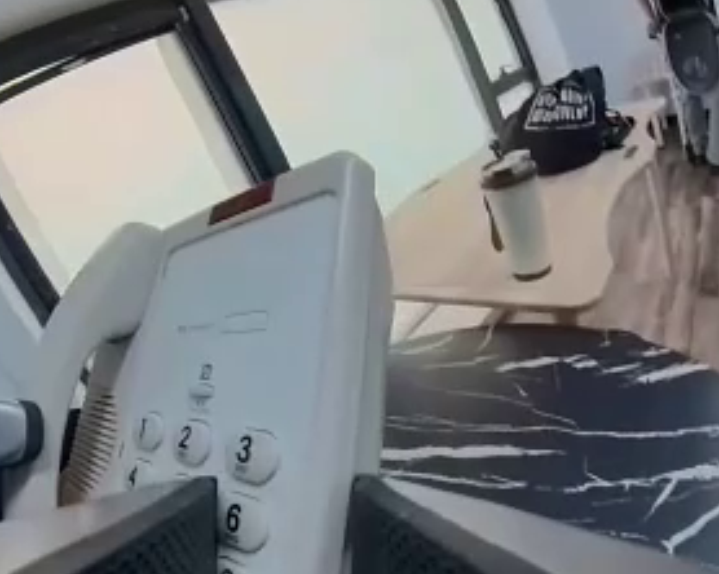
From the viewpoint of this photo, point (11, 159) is 857mm away.
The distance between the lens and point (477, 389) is 512mm.
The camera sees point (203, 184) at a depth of 1278mm.
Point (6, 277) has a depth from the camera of 772mm.
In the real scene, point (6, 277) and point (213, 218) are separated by 1066mm, point to point.
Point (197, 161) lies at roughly 1262mm from the camera.
